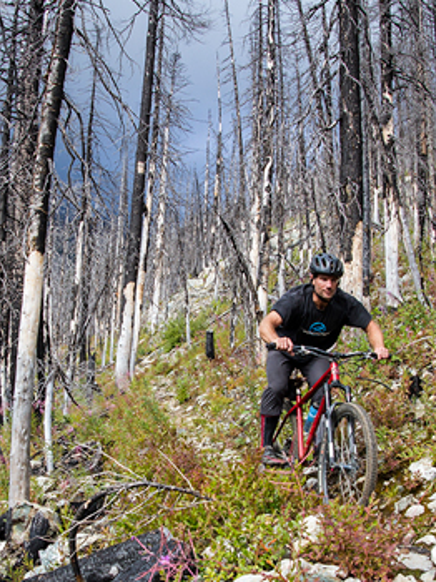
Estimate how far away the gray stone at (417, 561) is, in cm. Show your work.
Endpoints: (397, 558), (433, 565)
True span ≈ 23.8 cm
Apparent span = √((433 − 397)² + (565 − 558)²) = 37 px
Focal length ≈ 510 px
Depth = focal length × true span ÷ apparent span = 510 × 23.8 ÷ 37 = 328.1 cm
